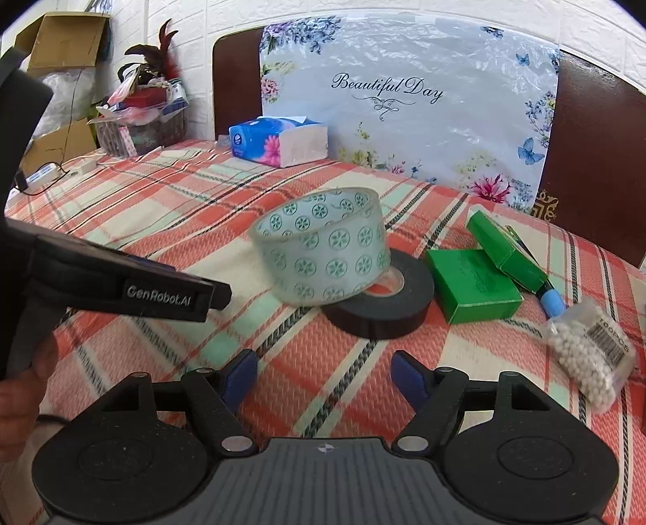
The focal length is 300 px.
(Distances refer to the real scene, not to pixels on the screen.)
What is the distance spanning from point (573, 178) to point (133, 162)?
760 mm

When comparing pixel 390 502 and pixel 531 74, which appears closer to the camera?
pixel 390 502

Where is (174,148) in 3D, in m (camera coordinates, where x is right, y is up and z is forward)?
(-0.351, 0.307, 0.563)

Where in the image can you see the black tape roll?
(379,301)

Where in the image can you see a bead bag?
[591, 353]

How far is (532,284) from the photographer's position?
200 mm

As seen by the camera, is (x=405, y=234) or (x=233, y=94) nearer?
(x=405, y=234)

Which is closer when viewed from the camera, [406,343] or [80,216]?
[406,343]

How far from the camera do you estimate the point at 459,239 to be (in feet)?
0.864

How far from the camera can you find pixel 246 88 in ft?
1.542

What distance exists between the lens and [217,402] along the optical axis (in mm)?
72

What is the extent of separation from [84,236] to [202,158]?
26.1 centimetres

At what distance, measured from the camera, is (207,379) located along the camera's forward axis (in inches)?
3.47

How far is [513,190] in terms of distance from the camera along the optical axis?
336 mm

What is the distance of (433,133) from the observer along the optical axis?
1.172ft

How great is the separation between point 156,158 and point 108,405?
585 mm

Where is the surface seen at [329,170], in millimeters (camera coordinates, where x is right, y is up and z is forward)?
(0, 154, 389)

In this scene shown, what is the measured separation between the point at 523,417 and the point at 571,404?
134 millimetres

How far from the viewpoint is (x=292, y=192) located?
326mm
